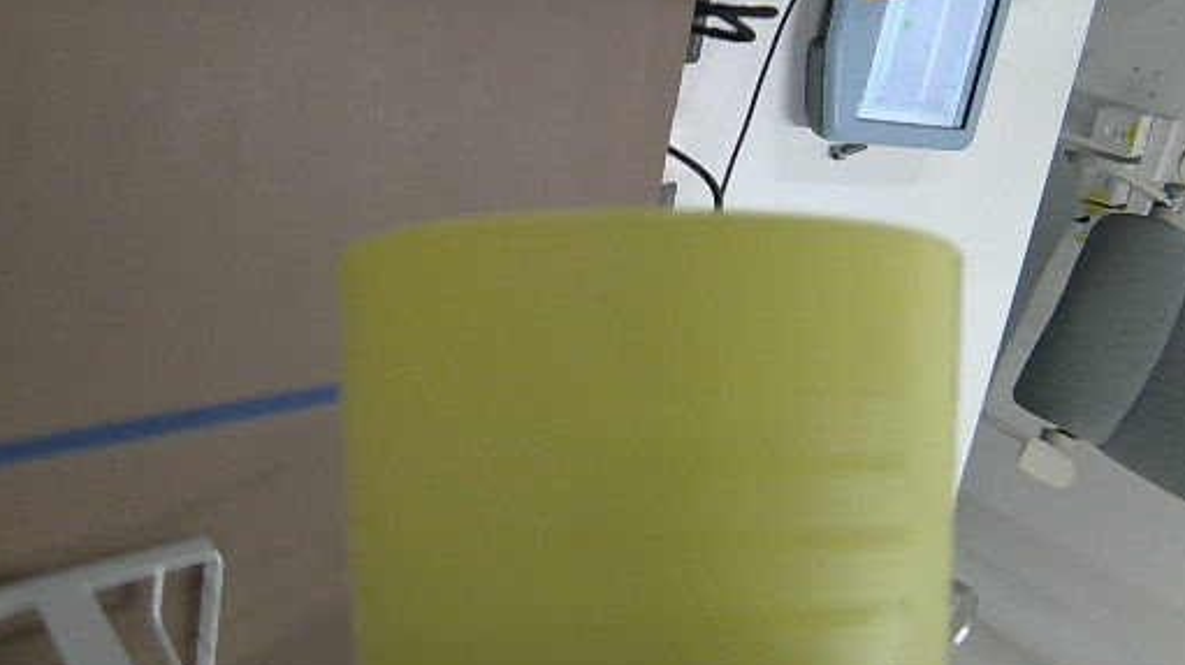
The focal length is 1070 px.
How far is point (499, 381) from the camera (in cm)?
10.7
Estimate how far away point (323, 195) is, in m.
0.466
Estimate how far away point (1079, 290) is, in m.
1.917
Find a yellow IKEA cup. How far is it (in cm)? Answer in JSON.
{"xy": [650, 441], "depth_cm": 10.4}
